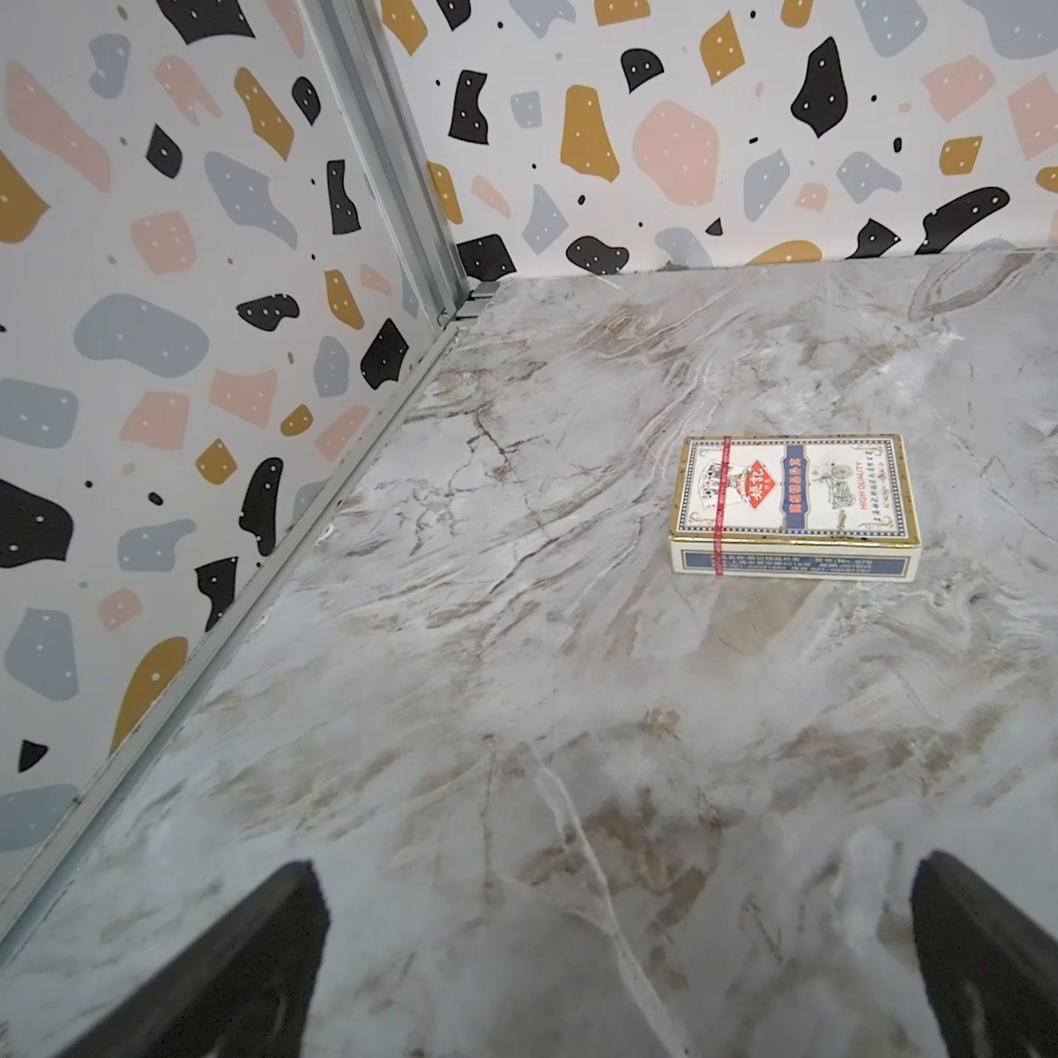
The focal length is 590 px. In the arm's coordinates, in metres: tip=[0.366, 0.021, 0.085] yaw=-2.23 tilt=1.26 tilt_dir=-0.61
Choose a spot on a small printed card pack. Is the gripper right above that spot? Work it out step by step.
Small printed card pack: pixel (793, 504)
Going straight down, the gripper lands at: (666, 995)
Error right in the picture ≈ 0.058 m
Error up in the picture ≈ 0.137 m
Picture right, in the arm's axes = (cos(yaw), sin(yaw)) = (cos(-2.23), sin(-2.23)) = (-0.612, -0.790)
Picture up, in the arm's axes = (-sin(yaw), cos(yaw)) = (0.790, -0.612)
Move = error right · picture right + error up · picture up = 0.058 · (-0.612, -0.790) + 0.137 · (0.790, -0.612) = (0.073, -0.130) m
New position = tip + move = (0.366, 0.021) + (0.073, -0.130) = (0.439, -0.109) m
Distance to move = √(0.073² + (-0.130)²) = 0.149 m
Lined up (within 0.02 m)? 0.149 ≥ 0.02, so no
